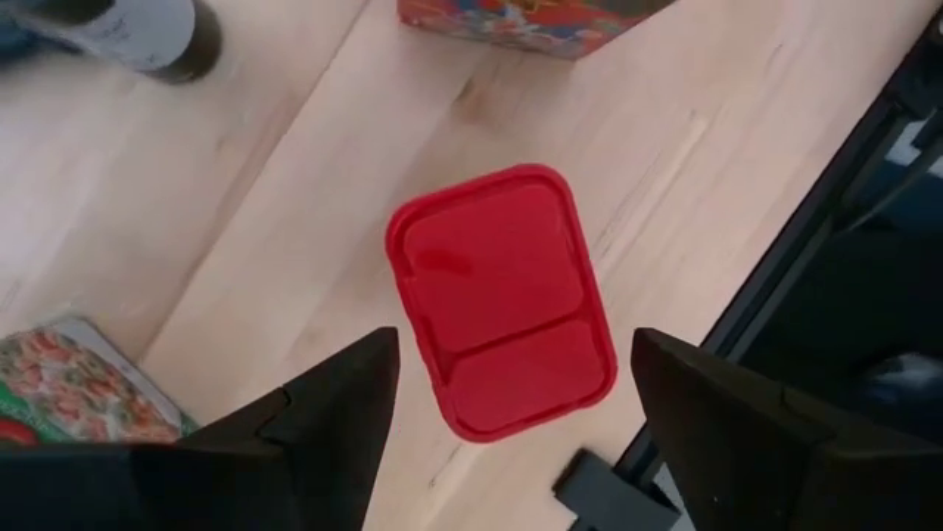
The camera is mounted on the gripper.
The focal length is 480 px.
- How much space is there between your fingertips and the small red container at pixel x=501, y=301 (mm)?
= 15
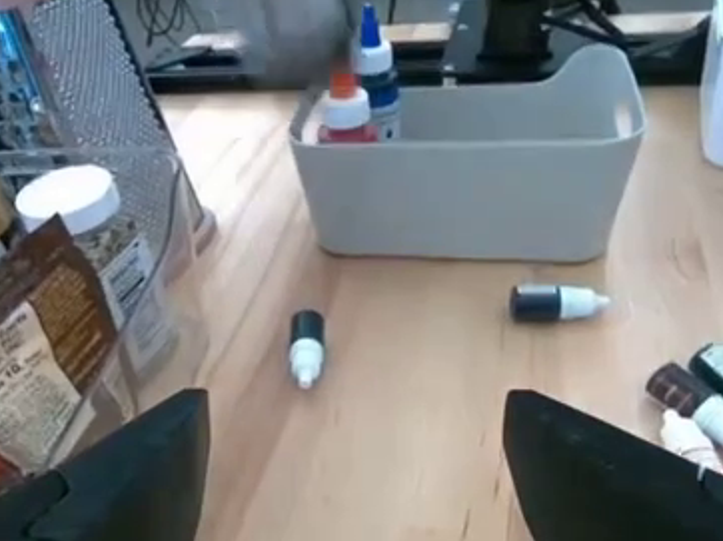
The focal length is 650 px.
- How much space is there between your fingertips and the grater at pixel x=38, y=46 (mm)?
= 300
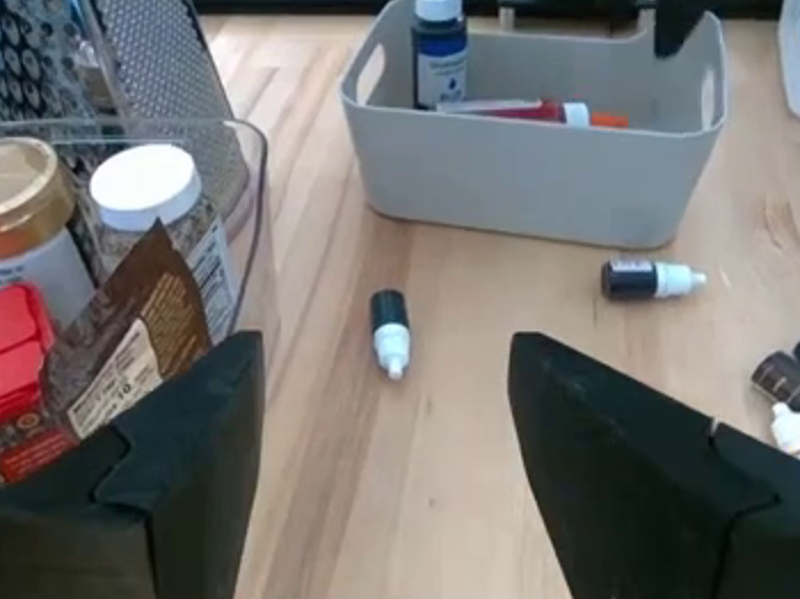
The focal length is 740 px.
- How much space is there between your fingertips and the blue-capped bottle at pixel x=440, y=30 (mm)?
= 378
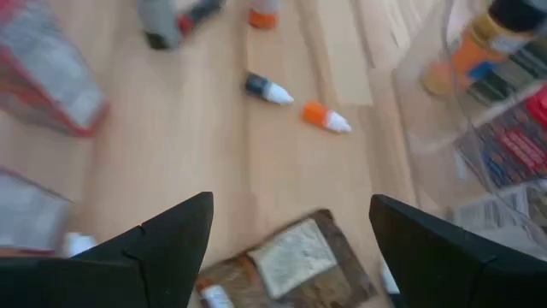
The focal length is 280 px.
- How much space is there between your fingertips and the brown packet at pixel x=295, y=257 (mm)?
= 133
